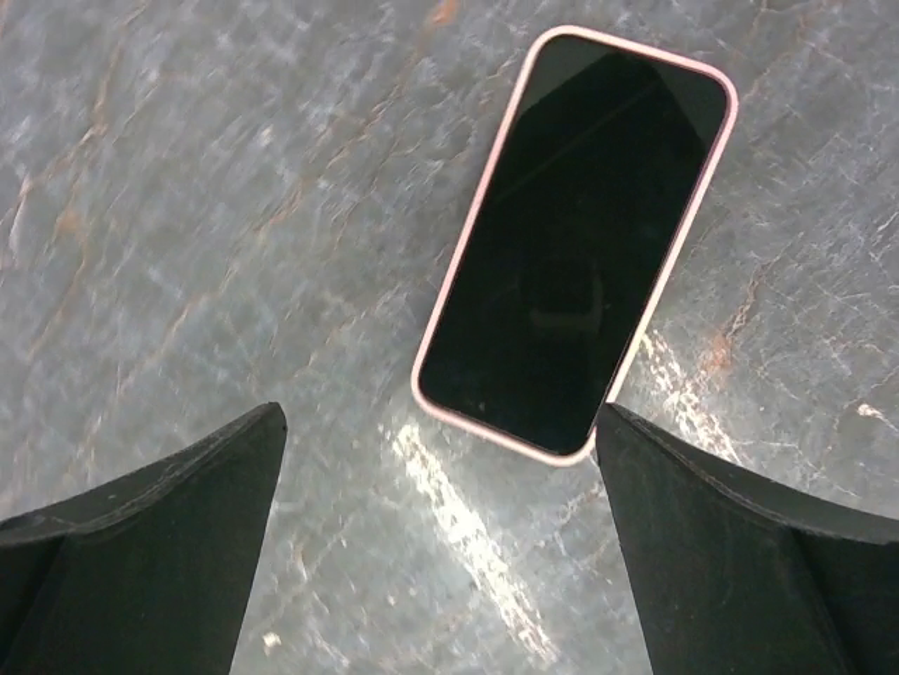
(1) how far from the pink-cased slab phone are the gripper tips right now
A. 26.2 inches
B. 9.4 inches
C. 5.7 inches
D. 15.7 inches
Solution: C.
